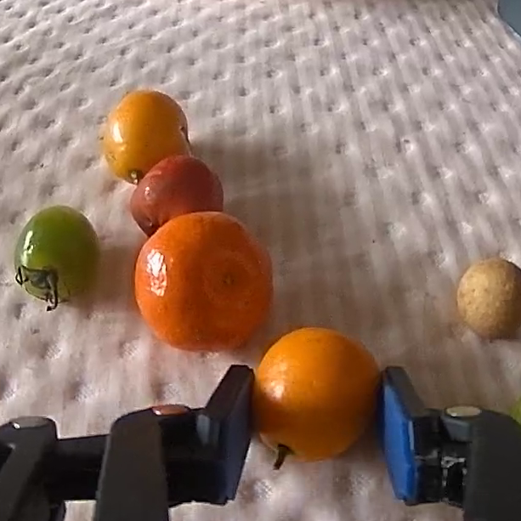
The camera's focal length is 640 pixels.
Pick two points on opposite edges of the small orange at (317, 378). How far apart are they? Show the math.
True size ~ 3.2 cm
Endpoints: (317, 327), (317, 461)
Size in the image = 461 - 327 = 134 px
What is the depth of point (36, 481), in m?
0.082
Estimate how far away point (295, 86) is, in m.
0.284
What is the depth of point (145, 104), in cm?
22.2
